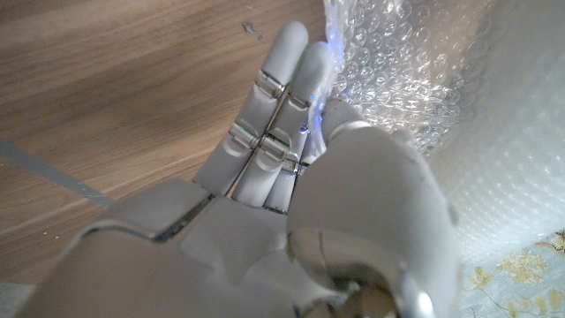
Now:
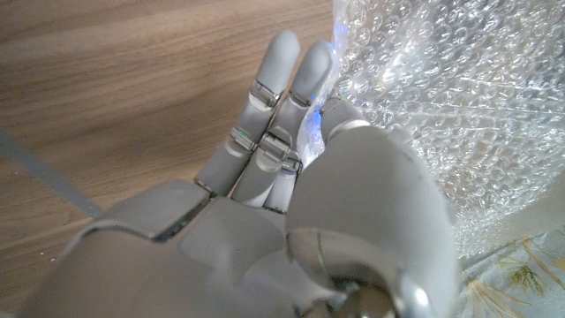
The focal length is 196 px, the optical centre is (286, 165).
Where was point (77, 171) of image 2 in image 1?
[63, 158]
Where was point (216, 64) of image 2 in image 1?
[187, 42]
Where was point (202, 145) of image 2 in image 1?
[183, 123]
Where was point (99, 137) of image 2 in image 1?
[78, 124]
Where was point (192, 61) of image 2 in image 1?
[162, 41]
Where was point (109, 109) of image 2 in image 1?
[84, 97]
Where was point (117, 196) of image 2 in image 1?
[108, 177]
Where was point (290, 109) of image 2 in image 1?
moved
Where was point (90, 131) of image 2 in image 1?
[68, 119]
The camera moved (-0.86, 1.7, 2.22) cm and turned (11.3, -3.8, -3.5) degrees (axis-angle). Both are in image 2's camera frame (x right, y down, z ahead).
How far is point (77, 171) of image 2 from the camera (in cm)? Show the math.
Same point in image 1: (63, 158)
Lens distortion: small
Without the rotation = (63, 158) rotated by (-11.3, 3.8, 3.5) degrees = (89, 184)
Disparity in y = 184 - 171 = 13 px
Pixels from centre = 184 - 165 = 19 px
Depth = (focal length * move down - pixels from centre * move ahead) / disparity = (196 * 1.7 - 19 * 2.22) / 13 = (333.2 - 42.18) / 13 = 291.02 / 13 = 22.4 cm
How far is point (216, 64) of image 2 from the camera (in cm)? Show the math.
Same point in image 1: (187, 42)
Lens distortion: small, but non-square pixels can throw off triangulation
Estimated depth ≈ 19.5 cm
